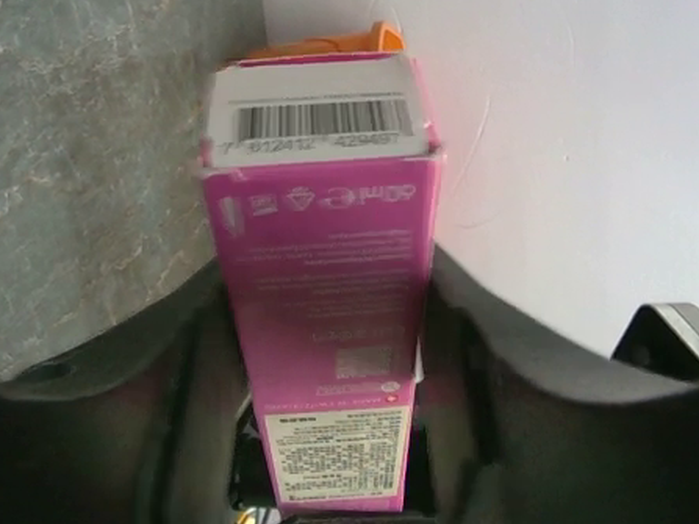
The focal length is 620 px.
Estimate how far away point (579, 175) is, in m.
0.790
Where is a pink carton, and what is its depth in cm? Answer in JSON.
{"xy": [319, 146], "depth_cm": 9.4}
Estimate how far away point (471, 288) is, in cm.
10.7
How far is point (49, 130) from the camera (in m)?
0.364
